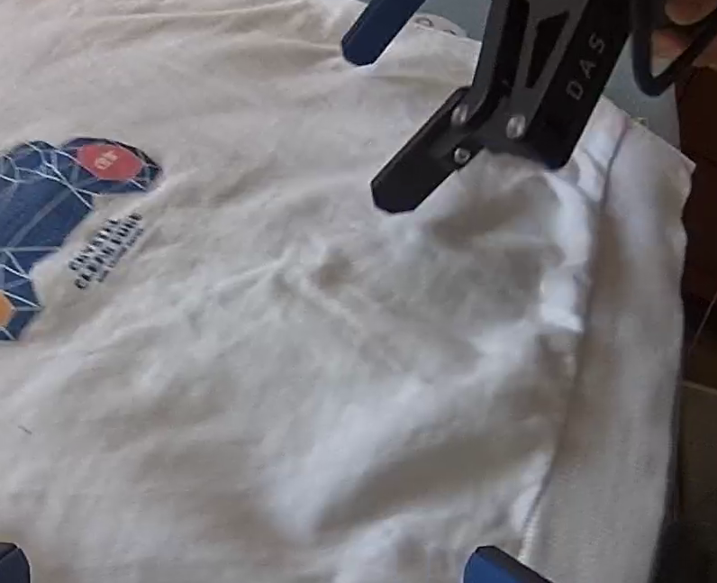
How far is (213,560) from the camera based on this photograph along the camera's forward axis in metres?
0.16

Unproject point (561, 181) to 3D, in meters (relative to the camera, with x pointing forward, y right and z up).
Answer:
(0.276, 0.087, 0.048)

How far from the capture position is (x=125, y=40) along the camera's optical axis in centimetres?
30.3

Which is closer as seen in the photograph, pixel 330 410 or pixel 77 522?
pixel 77 522

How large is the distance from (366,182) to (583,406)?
115 mm

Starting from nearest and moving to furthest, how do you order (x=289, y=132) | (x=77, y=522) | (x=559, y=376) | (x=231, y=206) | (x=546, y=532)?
(x=77, y=522), (x=546, y=532), (x=559, y=376), (x=231, y=206), (x=289, y=132)

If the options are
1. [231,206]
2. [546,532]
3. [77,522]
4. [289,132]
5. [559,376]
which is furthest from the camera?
[289,132]

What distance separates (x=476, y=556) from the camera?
0.14 m

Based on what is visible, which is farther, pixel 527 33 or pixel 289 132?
pixel 289 132

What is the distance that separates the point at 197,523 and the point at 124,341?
0.210 ft

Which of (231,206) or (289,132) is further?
(289,132)

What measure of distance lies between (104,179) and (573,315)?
7.00 inches

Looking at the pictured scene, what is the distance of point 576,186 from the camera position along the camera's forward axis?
27.7 cm

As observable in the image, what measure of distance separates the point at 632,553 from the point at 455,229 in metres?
0.13

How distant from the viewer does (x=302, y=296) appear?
215mm

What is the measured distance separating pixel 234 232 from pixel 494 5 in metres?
0.12

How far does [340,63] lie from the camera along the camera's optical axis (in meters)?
0.31

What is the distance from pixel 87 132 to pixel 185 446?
0.15m

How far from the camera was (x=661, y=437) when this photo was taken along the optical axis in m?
0.21

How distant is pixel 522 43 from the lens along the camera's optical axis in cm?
19.4

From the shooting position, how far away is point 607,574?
176mm

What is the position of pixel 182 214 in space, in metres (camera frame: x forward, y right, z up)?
(0.234, -0.062, 0.028)

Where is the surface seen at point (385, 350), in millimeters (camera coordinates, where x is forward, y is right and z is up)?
(207, 8, -18)
